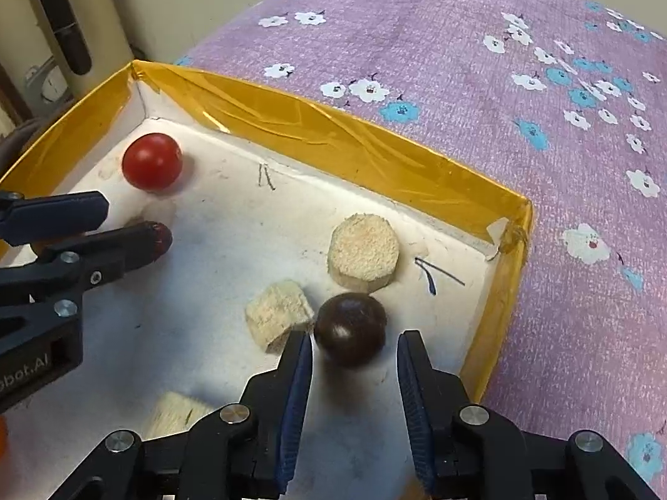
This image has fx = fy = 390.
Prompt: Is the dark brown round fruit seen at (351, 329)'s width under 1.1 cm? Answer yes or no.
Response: No

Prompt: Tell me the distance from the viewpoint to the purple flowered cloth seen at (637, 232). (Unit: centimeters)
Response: 17.0 cm

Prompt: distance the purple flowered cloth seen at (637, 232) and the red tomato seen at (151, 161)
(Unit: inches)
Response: 10.0 in

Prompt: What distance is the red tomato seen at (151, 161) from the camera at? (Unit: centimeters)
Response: 16.3 cm

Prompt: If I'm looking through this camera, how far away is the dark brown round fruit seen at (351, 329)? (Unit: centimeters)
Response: 12.7 cm

